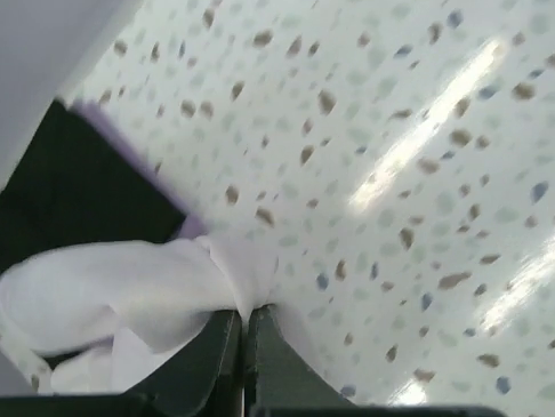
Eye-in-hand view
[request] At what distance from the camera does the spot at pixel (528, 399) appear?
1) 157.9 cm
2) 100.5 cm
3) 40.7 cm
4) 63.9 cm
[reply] 3
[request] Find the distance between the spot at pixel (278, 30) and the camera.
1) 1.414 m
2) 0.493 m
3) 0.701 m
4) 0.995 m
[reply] 2
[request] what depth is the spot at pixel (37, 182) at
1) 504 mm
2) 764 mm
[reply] 1
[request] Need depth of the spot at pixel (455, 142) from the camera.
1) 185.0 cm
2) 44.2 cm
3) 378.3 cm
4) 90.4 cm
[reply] 2
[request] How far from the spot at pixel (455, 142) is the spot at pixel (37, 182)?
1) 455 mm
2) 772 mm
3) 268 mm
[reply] 1
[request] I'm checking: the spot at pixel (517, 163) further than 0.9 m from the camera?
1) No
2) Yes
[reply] 1
